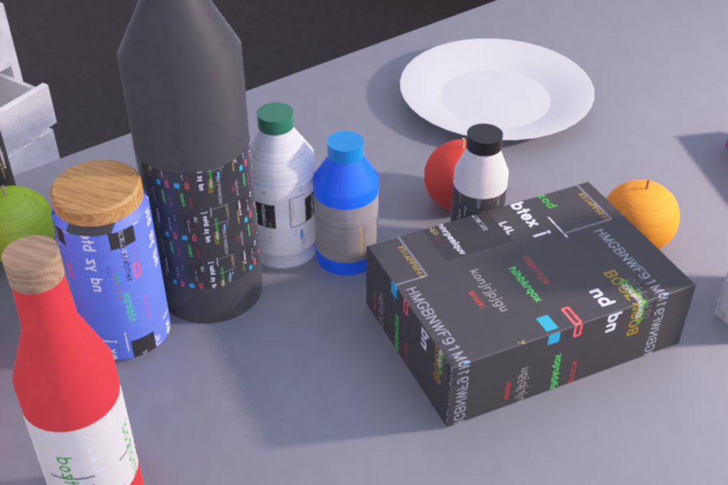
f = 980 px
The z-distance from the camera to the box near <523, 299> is 74.5 cm.
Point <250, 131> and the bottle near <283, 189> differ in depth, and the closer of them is the bottle near <283, 189>.
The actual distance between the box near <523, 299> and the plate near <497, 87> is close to 41.5 cm.
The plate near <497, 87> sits 109.8 cm from the camera.
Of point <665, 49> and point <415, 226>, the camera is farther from point <665, 49>.
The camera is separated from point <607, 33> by 120.2 cm.
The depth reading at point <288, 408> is 74.9 cm.
